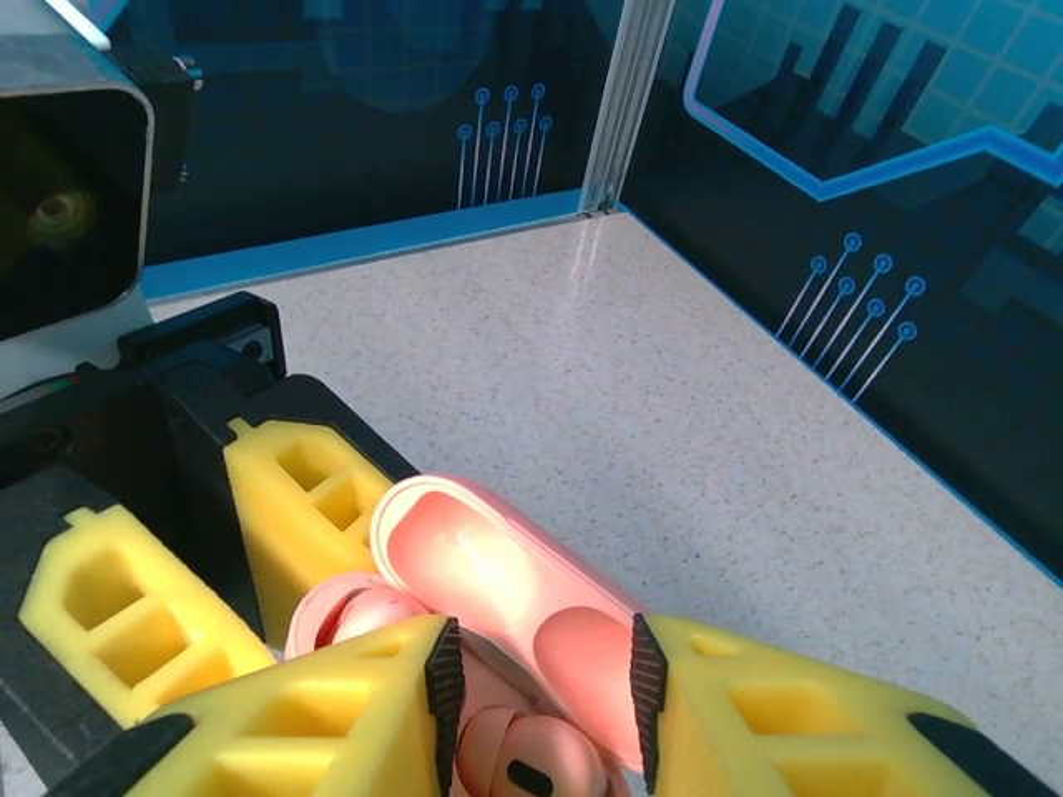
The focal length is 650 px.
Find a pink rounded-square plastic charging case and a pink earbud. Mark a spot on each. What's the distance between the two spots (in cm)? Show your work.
Pink rounded-square plastic charging case: at (449, 540), depth ≈ 10.3 cm
Pink earbud: at (515, 754), depth ≈ 9.3 cm
Difference across the image ≈ 3.1 cm
Depth difference = 10.3 − 9.3 = 1.0 cm
Total distance = √(difference across the image² + depth difference²) = √(3.1² + 1.0²) = 3.3 cm
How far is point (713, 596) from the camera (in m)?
0.476
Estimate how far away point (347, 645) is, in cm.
7.9
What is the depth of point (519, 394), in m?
0.585
